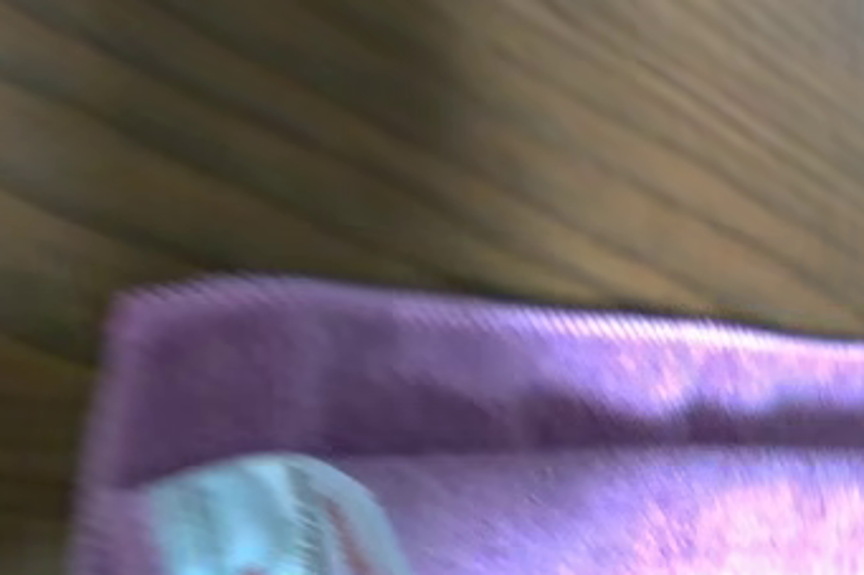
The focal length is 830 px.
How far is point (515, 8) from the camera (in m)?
0.161
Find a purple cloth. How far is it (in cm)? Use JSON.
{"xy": [796, 520], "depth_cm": 18.2}
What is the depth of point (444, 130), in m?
0.152
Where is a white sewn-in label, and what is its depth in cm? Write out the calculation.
Position in the image: (274, 533)
Edges: (156, 544), (395, 539)
Span in pixels = √((395 - 156)² + (544 - 539)²) = 239 px
True span ≈ 3.7 cm
Distance = focal length · true span / span in pixels = 830 · 3.7 / 239 = 12.8 cm
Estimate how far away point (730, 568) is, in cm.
17.2
